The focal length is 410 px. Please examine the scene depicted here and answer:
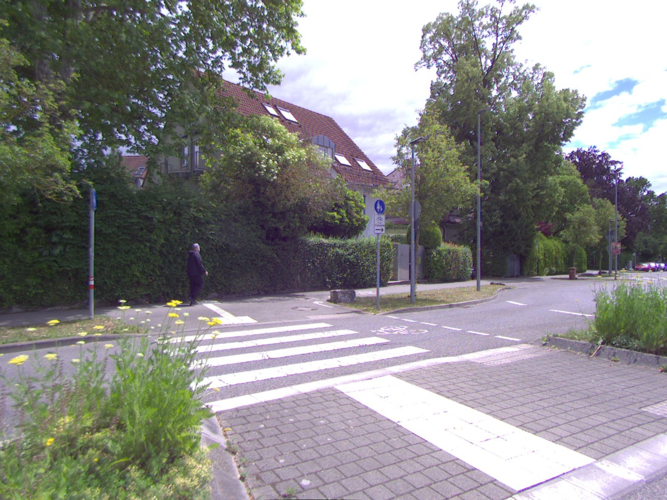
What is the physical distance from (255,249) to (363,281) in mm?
6798

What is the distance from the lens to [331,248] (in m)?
17.8

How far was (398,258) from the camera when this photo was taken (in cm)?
2269

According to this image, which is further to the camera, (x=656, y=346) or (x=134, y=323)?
(x=134, y=323)

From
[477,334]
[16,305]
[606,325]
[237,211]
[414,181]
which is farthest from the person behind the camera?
[414,181]

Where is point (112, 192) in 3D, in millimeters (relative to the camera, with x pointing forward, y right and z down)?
(10730, -5907, -1480)

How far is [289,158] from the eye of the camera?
14.5 metres

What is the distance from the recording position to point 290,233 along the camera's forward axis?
54.4 ft

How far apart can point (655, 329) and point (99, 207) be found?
1191 centimetres

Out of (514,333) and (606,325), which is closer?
(606,325)

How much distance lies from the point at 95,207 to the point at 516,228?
95.2 ft

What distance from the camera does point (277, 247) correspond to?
50.2ft

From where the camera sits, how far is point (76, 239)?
1021cm

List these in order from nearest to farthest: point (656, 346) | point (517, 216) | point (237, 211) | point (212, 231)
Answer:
point (656, 346) → point (212, 231) → point (237, 211) → point (517, 216)

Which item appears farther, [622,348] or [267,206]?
[267,206]

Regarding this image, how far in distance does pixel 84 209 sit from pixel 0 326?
11.9 ft

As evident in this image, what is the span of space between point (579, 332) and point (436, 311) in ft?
13.7

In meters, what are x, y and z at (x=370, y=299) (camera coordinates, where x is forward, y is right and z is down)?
(13.47, 1.20, 1.55)

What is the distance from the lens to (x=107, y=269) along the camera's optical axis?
35.6 feet

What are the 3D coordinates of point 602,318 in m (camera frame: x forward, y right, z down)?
(7.05, 4.48, 1.09)

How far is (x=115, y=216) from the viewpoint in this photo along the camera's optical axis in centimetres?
1072

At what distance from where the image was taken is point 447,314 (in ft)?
34.7

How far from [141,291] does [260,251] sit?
436cm
